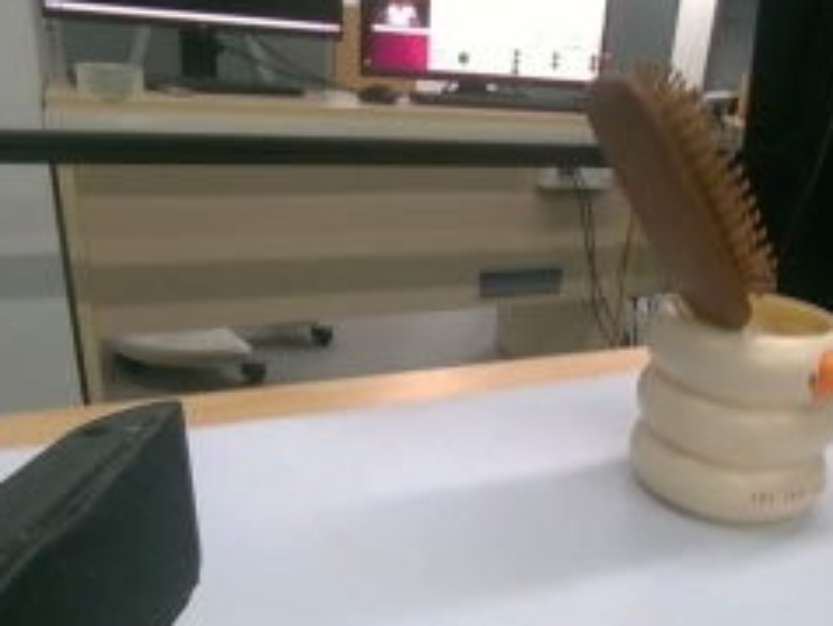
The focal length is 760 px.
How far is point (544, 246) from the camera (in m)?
1.699
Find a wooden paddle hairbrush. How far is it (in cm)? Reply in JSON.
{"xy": [680, 180], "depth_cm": 31.1}
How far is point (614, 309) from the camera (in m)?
1.829
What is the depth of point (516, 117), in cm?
158.8
